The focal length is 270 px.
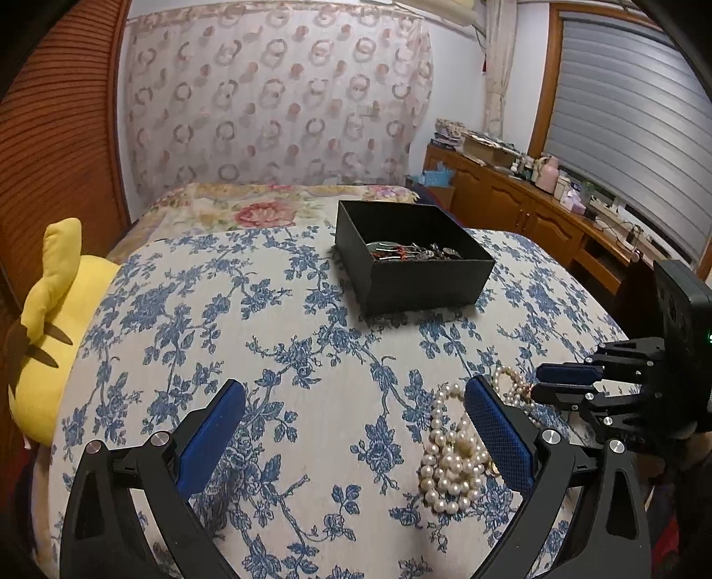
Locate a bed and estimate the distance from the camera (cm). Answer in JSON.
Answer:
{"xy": [249, 209], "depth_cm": 105.5}

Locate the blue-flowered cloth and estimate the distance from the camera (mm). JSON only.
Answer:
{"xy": [312, 401], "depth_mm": 171}

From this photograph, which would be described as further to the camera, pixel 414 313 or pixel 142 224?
pixel 142 224

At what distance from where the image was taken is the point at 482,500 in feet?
0.41

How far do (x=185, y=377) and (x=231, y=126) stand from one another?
6.476ft

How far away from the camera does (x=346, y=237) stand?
27.1 cm

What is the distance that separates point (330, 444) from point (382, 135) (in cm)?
219.9

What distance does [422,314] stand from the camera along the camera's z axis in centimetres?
25.0

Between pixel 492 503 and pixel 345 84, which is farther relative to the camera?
pixel 345 84

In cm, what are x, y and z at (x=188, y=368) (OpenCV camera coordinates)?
(-12.4, 4.8, 17.2)

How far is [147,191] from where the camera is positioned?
150.5 centimetres

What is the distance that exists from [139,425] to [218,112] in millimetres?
2026

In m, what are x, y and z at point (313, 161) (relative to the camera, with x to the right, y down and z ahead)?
(-0.315, -1.071, 1.855)

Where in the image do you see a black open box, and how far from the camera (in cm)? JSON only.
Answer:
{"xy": [418, 271], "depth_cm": 21.9}

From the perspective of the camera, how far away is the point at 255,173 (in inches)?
69.54

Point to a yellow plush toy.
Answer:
[53,320]

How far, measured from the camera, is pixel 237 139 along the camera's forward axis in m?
1.55

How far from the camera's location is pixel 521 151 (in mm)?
1567

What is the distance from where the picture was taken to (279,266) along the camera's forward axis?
280 millimetres

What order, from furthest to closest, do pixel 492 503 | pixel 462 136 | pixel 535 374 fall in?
1. pixel 462 136
2. pixel 535 374
3. pixel 492 503

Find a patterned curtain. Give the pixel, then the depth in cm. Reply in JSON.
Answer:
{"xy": [275, 97], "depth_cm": 144.2}

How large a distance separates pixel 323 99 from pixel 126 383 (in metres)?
2.07
